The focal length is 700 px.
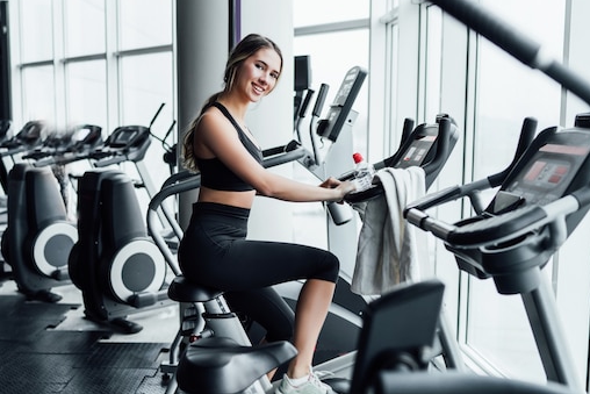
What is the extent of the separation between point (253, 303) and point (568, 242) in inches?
42.9

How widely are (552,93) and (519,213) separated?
1601 millimetres

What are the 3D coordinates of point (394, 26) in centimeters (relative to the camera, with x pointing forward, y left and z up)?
(472, -67, 115)

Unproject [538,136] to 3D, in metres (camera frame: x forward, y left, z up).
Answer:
(1.55, -0.54, 0.13)

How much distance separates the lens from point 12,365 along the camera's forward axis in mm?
3644

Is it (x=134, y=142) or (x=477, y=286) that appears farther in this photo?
(x=134, y=142)

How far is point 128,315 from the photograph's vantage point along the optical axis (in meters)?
4.36

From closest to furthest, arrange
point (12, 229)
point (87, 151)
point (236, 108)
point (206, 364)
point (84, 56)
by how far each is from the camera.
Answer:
point (206, 364)
point (236, 108)
point (12, 229)
point (87, 151)
point (84, 56)

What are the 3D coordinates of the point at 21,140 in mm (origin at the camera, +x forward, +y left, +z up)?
(7396, 2926, 609)

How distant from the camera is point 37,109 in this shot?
1034cm

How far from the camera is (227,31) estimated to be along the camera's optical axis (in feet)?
11.1

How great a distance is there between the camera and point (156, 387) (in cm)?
332

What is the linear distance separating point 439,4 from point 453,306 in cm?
326

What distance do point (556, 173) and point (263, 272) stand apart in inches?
40.2

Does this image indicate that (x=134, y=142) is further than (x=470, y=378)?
Yes

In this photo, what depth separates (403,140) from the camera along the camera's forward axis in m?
2.31

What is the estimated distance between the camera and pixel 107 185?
13.0 feet

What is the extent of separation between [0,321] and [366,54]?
303 centimetres

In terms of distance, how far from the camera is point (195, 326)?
2731 mm

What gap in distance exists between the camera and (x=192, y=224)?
2267 millimetres

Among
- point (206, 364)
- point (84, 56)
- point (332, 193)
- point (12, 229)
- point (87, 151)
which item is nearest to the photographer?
point (206, 364)

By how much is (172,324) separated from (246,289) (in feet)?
7.53

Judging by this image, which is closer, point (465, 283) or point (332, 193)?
point (332, 193)
